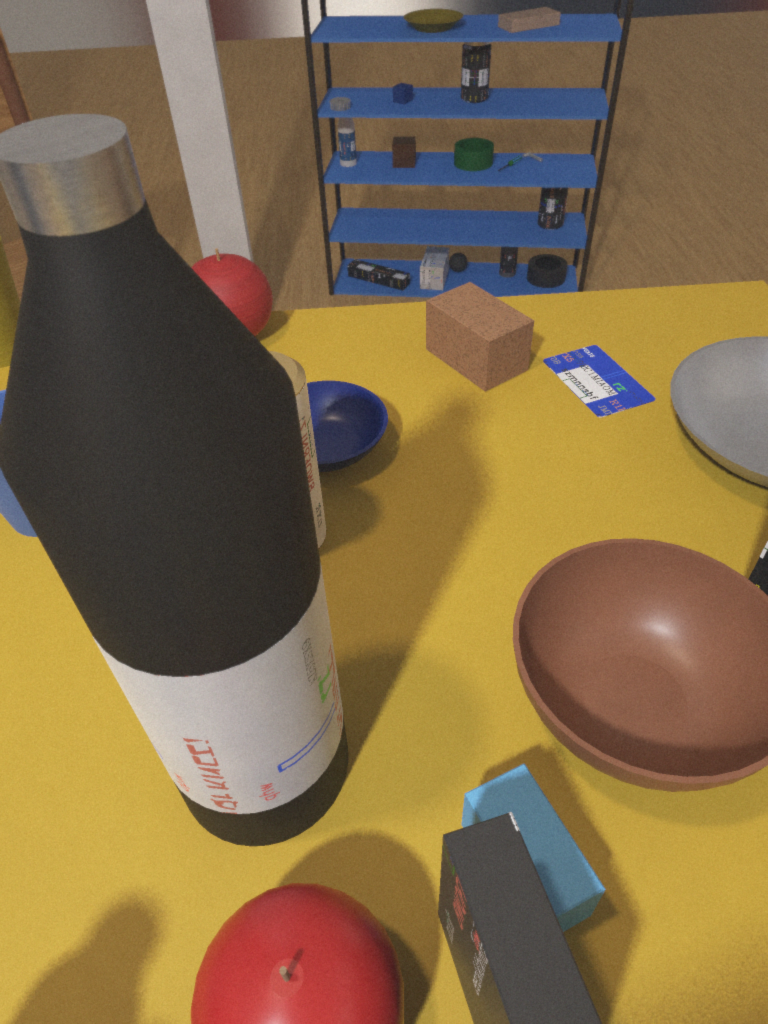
Input: How far does the camera sit from the box @ (478, 335)? No need to be exact. Write numbers in words.
Output: twenty-three inches
Input: Looking at this photo, what's the depth of the card @ (598, 381)? No need to be exact. Write numbers in words.
Output: twenty-four inches
Input: Which is the more faraway one, the bottle @ (169, 489) or the bowl @ (648, 663)?
Output: the bowl
Input: Please report the distance between the lens and pixel (723, 724). No need to be exact. Write numbers in words.
Output: fifteen inches
Input: How much distance separates the camera from pixel (676, 733)? No need to be exact. Write numbers in words.
Output: fifteen inches
Input: What's the z-distance of pixel (77, 569) from the camera? No need to be exact. Write numbers in words.
Output: eight inches
